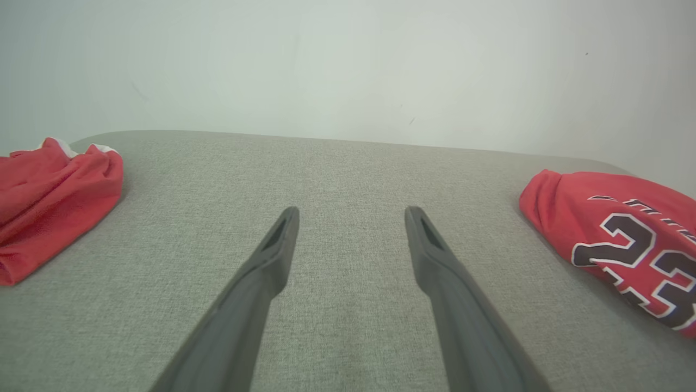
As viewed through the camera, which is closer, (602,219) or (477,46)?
(602,219)

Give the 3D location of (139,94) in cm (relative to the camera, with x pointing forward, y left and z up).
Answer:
(52.0, 42.6, 23.4)

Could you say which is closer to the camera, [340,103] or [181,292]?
[181,292]

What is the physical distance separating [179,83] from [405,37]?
0.466m

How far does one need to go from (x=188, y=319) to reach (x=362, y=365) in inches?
4.61

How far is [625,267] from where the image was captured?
0.205 m

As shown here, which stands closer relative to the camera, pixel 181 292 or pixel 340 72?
pixel 181 292

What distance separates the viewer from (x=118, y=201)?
24.7 cm

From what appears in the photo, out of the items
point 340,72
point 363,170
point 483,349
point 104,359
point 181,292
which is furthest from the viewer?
point 340,72

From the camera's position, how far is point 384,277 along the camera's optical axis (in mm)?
210

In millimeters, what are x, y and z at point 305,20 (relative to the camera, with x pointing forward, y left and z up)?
(488, 80, 356)

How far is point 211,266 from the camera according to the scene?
0.657ft

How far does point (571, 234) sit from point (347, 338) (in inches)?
9.08

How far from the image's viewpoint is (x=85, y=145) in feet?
1.238

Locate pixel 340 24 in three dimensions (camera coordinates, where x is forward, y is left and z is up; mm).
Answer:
(498, 13, 356)

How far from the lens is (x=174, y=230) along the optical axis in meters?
0.224

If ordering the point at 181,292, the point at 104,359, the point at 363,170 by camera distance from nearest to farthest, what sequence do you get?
1. the point at 104,359
2. the point at 181,292
3. the point at 363,170

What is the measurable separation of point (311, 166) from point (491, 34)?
0.506 m

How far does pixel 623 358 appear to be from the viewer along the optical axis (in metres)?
0.184

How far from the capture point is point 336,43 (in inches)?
20.24

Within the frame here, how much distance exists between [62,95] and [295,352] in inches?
28.40

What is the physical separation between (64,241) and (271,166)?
200mm

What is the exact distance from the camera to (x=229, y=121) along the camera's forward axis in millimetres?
569
